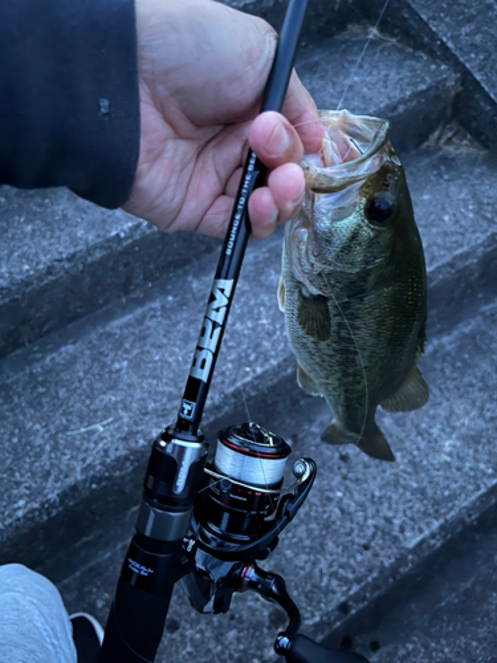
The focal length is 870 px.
Figure out the length of the reel body at (x=240, y=512). 112mm
